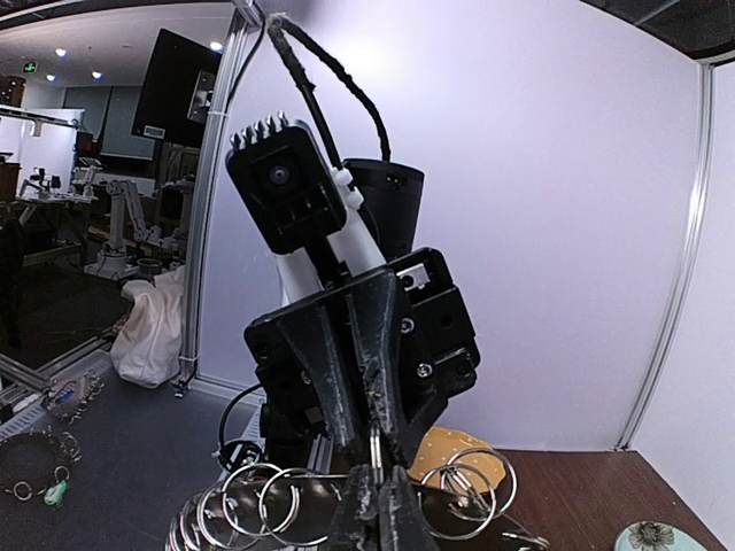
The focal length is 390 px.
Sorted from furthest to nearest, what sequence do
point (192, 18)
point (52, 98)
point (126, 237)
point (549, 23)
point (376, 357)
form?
1. point (52, 98)
2. point (192, 18)
3. point (126, 237)
4. point (549, 23)
5. point (376, 357)

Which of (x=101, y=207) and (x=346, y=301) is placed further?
(x=101, y=207)

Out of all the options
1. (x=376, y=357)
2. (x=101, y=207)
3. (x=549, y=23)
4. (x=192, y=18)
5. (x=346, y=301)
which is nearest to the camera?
(x=376, y=357)

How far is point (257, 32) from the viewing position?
61.1 cm

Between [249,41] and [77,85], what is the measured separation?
5407mm

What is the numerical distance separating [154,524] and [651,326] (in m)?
0.992

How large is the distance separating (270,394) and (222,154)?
1.983 ft

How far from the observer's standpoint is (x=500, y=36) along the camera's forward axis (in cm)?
61.5

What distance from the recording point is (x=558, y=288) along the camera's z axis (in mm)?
709

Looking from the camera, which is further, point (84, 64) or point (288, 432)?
point (84, 64)

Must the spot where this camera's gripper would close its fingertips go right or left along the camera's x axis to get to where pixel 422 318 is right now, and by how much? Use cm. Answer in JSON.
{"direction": "right", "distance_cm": 2.0}

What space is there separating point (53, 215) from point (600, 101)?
446.3 centimetres

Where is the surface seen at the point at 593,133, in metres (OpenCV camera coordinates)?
(0.433, -0.273, 0.650)

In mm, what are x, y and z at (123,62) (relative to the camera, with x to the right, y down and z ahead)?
(-3007, -2533, 3565)

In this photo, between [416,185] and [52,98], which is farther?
[52,98]

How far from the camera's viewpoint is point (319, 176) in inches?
5.80

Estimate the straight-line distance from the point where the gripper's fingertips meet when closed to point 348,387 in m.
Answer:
0.032

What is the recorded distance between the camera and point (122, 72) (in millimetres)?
3771

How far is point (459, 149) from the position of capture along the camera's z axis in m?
0.659

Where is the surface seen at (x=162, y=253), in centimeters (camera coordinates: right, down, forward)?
(-67.9, -6.2, 113.5)

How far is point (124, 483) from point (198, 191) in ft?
1.652

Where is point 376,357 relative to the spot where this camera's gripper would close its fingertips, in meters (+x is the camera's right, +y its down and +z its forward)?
(-0.001, -0.028, 0.028)

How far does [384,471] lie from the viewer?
89 millimetres

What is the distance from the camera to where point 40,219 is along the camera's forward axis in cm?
283.5

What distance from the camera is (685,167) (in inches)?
25.88

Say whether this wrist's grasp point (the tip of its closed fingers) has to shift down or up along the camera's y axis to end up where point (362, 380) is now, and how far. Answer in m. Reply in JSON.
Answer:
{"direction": "up", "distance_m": 0.021}

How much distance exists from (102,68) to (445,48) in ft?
16.744
